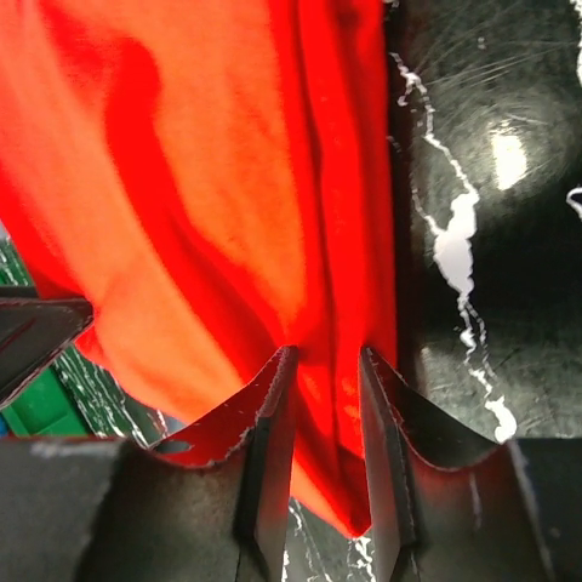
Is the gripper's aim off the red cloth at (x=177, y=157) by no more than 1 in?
no
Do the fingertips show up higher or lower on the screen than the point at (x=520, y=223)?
lower
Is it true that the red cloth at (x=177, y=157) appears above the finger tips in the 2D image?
yes
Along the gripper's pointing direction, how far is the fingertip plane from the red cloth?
approximately 1.9 in
